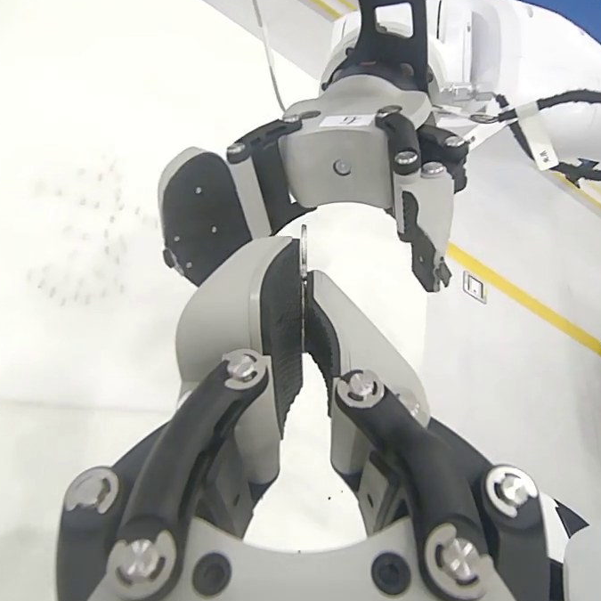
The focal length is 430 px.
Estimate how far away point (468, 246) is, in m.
1.89
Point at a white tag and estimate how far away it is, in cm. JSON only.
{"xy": [366, 117], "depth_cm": 18.7}
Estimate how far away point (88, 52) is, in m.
0.41
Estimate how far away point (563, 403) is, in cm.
161.3
